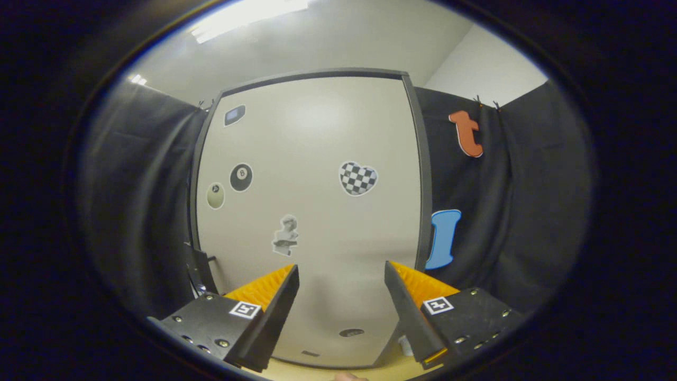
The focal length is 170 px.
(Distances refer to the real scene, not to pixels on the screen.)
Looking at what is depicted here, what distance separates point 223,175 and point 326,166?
162mm

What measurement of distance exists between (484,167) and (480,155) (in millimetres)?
70

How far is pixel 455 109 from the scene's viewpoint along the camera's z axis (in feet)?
1.916

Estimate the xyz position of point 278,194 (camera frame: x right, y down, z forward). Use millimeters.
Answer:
(-85, -4, 218)

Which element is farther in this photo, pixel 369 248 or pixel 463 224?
pixel 463 224

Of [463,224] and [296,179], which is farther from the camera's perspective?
[463,224]

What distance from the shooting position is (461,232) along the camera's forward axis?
616 millimetres

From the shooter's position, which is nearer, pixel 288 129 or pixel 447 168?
pixel 288 129

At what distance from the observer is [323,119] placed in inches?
8.89

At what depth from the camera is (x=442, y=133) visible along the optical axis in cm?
59.3

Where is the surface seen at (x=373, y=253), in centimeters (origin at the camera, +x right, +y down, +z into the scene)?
(3.9, 8.3, 21.1)

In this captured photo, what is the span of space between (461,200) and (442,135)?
0.322 meters

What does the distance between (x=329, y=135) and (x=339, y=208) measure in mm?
114

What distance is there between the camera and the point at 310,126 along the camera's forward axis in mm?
225

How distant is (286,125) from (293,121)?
0.011 m

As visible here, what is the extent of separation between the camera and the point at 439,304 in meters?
0.066

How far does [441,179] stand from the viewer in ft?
1.993

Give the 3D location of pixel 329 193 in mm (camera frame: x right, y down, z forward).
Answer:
(-17, -6, 218)

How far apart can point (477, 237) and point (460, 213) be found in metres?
0.175

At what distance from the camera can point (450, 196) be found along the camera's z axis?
612 mm

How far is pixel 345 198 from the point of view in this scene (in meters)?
0.218
